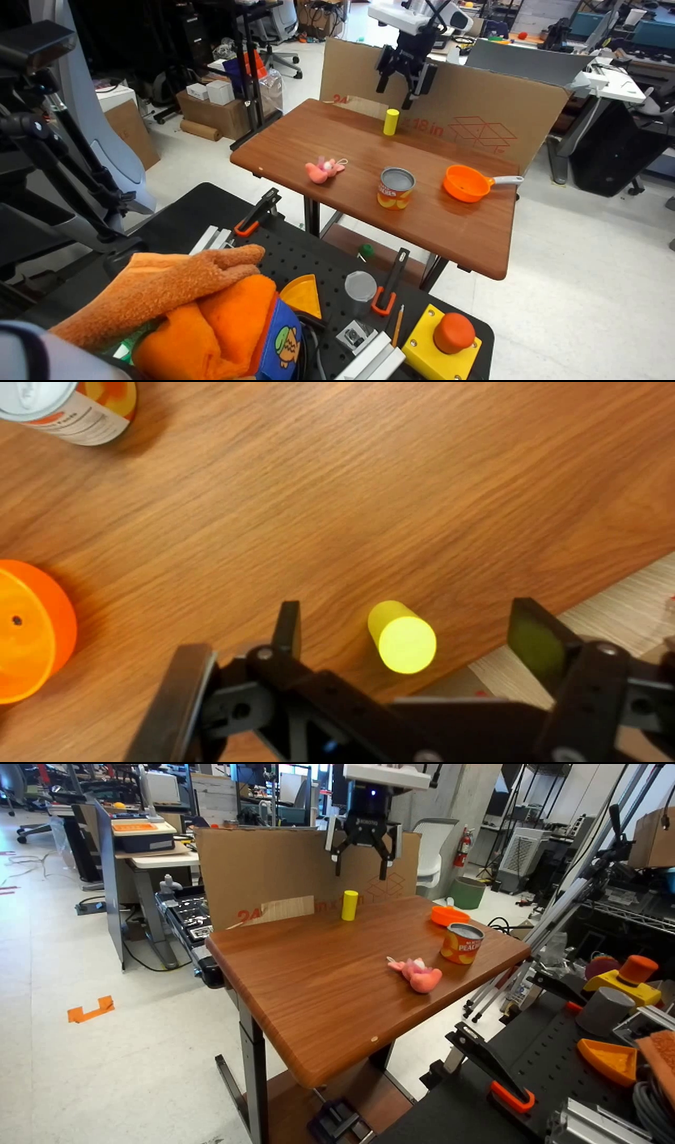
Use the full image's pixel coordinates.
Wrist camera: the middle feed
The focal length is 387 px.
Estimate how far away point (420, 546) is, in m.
0.261
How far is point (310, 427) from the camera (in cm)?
25.4
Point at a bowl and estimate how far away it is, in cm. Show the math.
Position in the image: (62, 630)
Endpoints: (38, 569), (38, 689)
Size in pixels = 689 - 569 = 120 px
Physical size ≈ 7.5 cm
Distance = focal length × physical size / size in pixels = 387 × 7.5 / 120 = 24.2 cm
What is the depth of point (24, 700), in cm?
27.2
